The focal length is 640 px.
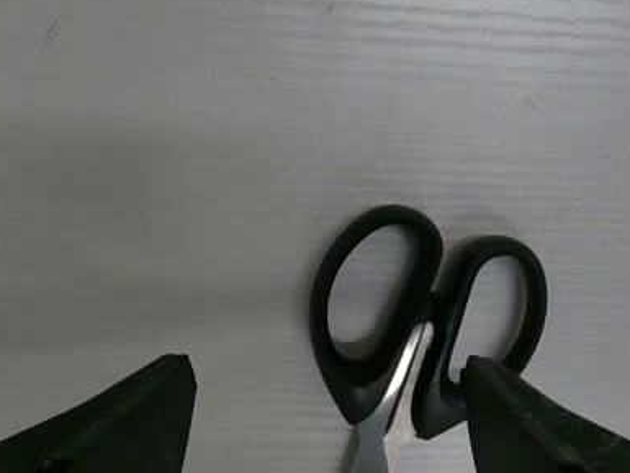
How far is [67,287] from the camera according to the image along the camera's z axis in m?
0.17

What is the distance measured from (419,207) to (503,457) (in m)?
0.08

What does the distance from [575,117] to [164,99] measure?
0.346 feet

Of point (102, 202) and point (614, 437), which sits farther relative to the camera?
point (102, 202)

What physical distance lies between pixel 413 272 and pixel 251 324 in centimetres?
4.6

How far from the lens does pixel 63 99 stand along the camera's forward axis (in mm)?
159

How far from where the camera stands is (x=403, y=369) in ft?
0.57

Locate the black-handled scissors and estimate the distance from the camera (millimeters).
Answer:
(369, 470), 182 millimeters

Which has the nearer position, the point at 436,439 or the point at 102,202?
the point at 102,202

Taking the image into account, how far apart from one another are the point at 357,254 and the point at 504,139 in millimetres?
49

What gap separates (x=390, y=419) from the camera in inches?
7.01

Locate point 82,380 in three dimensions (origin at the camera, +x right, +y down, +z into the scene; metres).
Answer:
(-0.062, 0.039, 0.172)

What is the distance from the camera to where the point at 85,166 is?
16.2cm

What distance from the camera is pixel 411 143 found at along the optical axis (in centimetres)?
16.7

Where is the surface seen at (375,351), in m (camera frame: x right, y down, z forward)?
(0.017, 0.032, 0.174)

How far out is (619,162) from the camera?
0.566ft

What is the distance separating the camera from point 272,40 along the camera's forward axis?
16.0 cm

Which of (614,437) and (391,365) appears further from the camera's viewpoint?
(391,365)
